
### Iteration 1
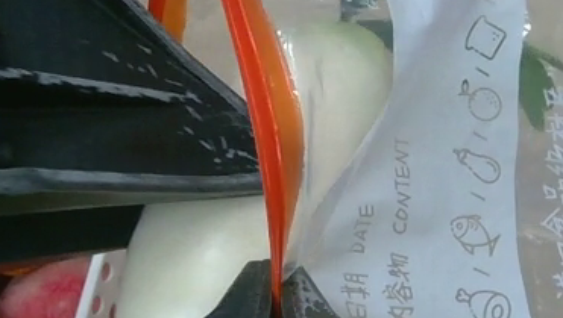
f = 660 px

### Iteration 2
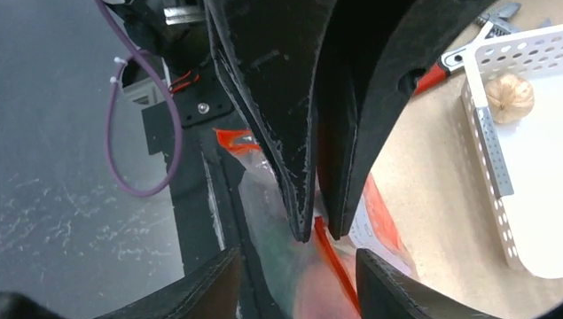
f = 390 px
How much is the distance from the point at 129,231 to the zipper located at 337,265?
0.359 meters
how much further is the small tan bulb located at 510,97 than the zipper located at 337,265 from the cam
0.200 meters
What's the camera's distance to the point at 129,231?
0.453 meters
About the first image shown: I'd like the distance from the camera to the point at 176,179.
0.152 meters
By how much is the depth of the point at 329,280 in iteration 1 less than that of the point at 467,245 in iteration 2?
0.221 meters
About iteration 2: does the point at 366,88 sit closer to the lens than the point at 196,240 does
yes
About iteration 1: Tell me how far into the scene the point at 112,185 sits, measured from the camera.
0.142 meters
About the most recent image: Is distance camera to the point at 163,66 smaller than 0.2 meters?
no
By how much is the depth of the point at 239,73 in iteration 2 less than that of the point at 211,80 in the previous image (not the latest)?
0.081 meters
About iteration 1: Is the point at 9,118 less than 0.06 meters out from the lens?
no
